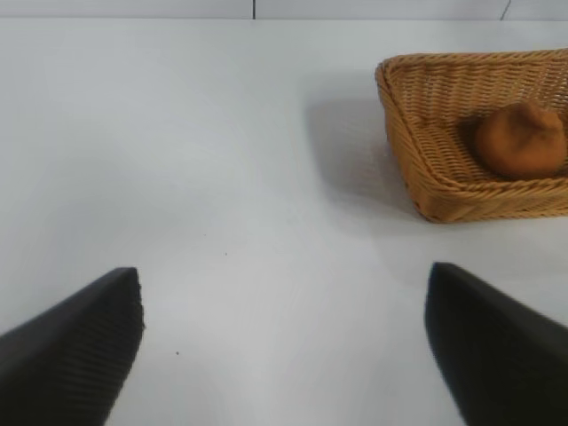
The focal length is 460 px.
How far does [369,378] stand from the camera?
1.160 feet

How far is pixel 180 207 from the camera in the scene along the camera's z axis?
0.440m

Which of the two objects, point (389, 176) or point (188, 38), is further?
point (188, 38)

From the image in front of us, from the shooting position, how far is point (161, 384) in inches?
13.40

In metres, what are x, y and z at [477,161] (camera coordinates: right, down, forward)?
(0.203, -0.044, 0.500)

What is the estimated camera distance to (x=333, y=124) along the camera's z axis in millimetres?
535

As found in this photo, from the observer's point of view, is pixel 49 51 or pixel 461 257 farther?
pixel 49 51

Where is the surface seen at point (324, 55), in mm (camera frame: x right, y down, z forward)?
(47, -199, 624)

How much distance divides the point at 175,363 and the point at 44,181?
230 mm

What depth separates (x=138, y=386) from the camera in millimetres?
338

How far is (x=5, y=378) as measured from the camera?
67mm

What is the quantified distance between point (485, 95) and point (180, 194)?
1.162 ft

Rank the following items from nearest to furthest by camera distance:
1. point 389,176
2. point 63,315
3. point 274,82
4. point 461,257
point 63,315 < point 461,257 < point 389,176 < point 274,82

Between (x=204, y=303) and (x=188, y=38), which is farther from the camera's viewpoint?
(x=188, y=38)

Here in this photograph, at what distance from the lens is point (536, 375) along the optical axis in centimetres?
7.6

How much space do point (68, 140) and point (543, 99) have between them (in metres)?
0.530

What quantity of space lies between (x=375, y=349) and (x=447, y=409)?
0.066 metres

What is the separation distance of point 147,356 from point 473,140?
1.334ft

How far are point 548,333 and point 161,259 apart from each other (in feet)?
1.178

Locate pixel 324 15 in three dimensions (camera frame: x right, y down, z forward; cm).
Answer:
(5.2, -28.1, 69.2)

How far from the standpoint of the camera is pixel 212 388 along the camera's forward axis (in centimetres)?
34.1

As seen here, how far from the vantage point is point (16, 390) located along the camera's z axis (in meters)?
0.069

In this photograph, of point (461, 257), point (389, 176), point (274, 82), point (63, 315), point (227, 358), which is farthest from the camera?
point (274, 82)
